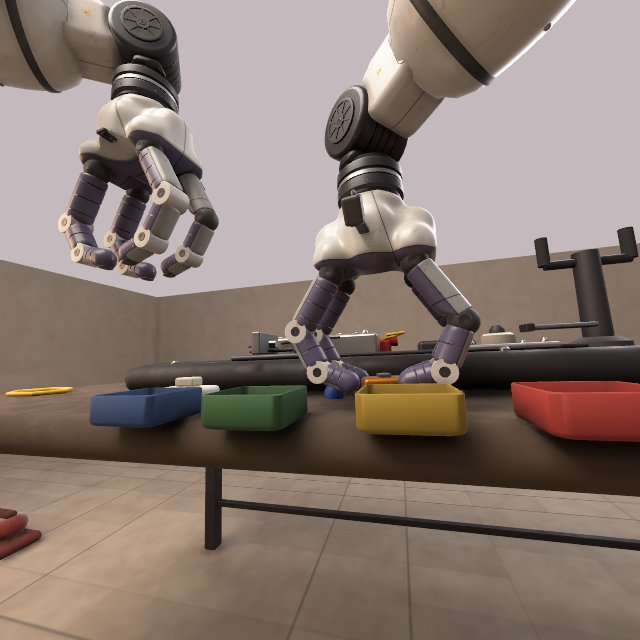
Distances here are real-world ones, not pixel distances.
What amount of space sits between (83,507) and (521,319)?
639.4 cm

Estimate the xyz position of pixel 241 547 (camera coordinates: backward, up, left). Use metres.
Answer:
(-1.318, -1.035, 0.357)

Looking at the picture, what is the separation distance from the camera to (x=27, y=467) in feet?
8.243

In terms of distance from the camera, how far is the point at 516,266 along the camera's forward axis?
17.979 ft

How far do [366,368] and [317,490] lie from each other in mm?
1748

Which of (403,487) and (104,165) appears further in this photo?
(403,487)

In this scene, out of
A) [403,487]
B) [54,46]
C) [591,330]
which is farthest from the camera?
[403,487]

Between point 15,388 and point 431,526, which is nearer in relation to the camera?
point 431,526

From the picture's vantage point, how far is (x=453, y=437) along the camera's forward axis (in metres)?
0.233

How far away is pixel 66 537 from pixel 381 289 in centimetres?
558.3

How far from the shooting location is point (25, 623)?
967 millimetres

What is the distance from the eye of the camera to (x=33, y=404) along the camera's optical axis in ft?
1.608

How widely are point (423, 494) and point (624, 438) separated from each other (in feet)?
6.247

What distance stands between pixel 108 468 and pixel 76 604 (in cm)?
164.9

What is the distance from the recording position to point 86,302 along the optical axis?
230.78 inches

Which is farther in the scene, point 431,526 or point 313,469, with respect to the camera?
point 431,526

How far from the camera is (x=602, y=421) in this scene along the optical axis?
0.591 feet

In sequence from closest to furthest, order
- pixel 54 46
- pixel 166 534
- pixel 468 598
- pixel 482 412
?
pixel 482 412, pixel 54 46, pixel 468 598, pixel 166 534

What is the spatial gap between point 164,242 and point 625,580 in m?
1.796

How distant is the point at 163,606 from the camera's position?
1013 millimetres

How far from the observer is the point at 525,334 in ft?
17.423

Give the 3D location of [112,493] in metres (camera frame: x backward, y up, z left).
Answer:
(-1.931, -1.157, 1.384)

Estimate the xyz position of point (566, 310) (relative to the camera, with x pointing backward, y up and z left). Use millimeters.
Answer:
(-5187, 170, -4414)
